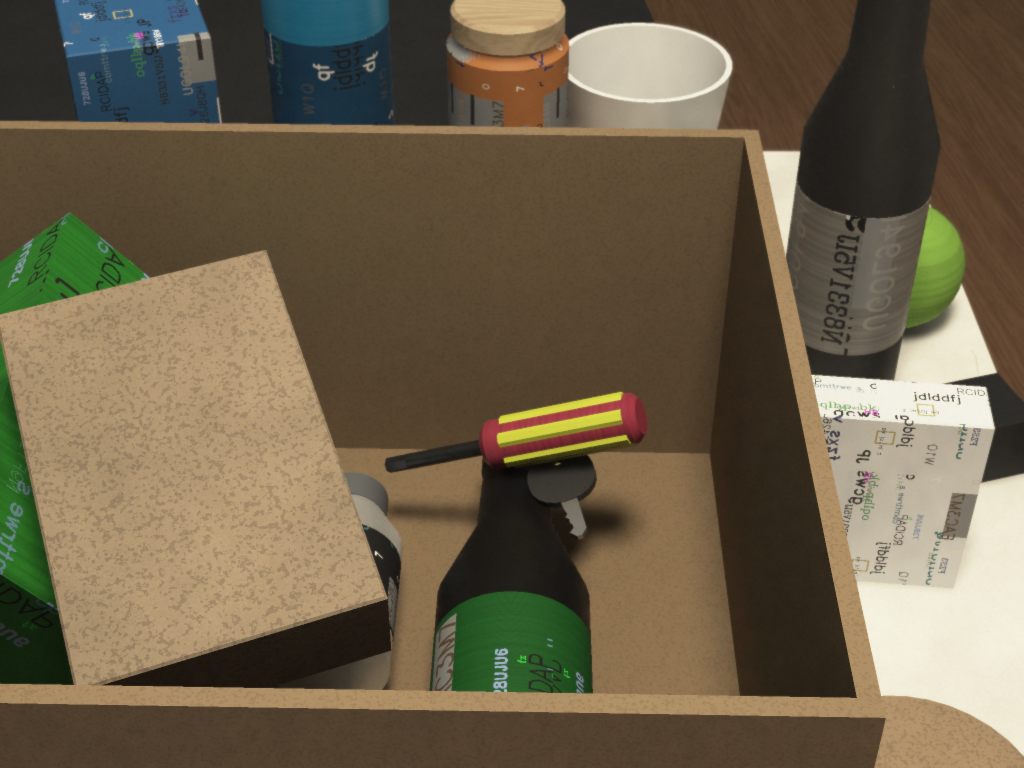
[request] How far away does the box at column 905, row 472 sit from the point where this was shot? In centimeters, please. Number only.
[reply] 62.0
[request] Camera-to-screwdriver at column 544, row 435 range? In centimeters, please. Number only.
[reply] 62.2
[request] Relative to the camera, is point column 932, row 245 nearer than the key at column 564, row 487? True or false?
[reply] false
[request] Quick check: how far is the key at column 564, row 487 from the box at column 905, row 472? In centimeters, please. Number only.
[reply] 13.7
[request] how far apart the screwdriver at column 544, row 435 and point column 1023, row 740
In centimeters, please. Number only.
[reply] 21.9
[request] Compute the depth of point column 446, row 96 in camera coordinates. In centimeters, please. Number only.
[reply] 100.6
